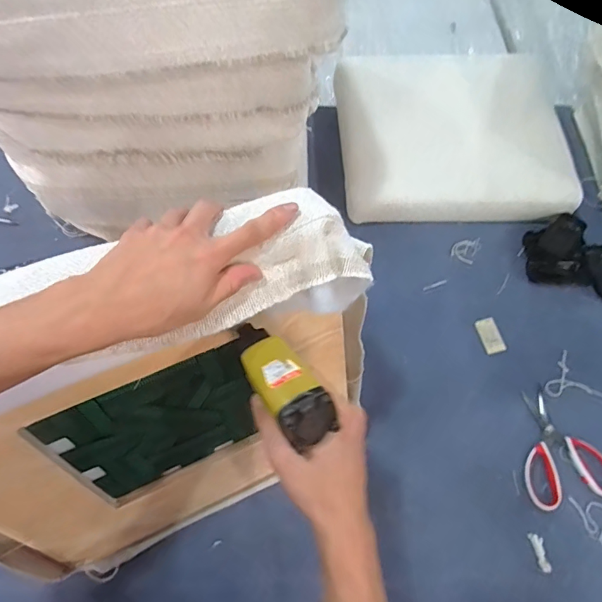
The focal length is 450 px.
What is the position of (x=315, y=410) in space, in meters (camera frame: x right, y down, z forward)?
(0.010, 0.078, 0.320)

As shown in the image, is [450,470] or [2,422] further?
[450,470]

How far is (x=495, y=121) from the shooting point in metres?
0.92

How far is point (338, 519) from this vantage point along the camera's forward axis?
34.6 cm

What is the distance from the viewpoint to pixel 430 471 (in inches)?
27.13

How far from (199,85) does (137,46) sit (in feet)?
0.32

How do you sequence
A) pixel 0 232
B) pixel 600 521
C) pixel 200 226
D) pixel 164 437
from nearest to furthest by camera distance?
pixel 200 226 < pixel 164 437 < pixel 600 521 < pixel 0 232

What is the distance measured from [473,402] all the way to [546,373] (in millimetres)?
153

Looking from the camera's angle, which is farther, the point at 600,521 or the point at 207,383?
the point at 600,521

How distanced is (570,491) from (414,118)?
0.72 metres

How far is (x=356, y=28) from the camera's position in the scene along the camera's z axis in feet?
4.49

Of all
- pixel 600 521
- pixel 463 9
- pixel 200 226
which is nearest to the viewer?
pixel 200 226

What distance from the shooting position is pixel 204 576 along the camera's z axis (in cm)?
63.2

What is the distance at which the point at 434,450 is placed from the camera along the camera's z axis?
700mm

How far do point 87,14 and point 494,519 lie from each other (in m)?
0.82

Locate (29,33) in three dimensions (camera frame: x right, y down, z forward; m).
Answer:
(-0.279, -0.275, 0.458)

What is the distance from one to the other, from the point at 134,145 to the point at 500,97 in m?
0.76

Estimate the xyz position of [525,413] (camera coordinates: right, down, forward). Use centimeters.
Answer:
(36.9, 18.5, 73.5)

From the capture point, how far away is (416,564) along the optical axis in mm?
643

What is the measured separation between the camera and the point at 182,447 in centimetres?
55.7

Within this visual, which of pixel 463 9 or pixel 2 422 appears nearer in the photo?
pixel 2 422

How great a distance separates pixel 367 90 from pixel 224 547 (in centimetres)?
85.9

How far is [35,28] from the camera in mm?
453
